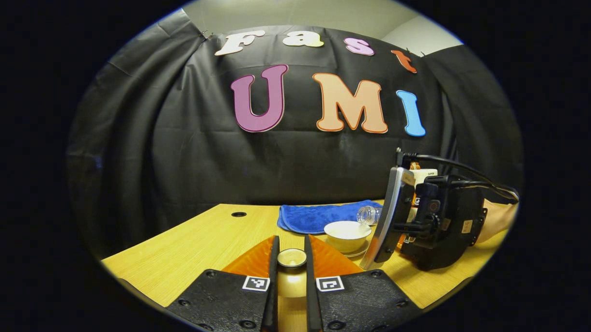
Find which of the spot at <276, 71> and the spot at <359, 132> lies farther from the camera.

the spot at <359, 132>

Report the depth value at the spot at <314, 163>. Roughly is fine.

61 cm

Can you tell if the spot at <361, 98> is more than 46 cm away from the camera? (Y/N)

Y

Report the depth value at the spot at <167, 154>. Roughly is fine.

49 cm

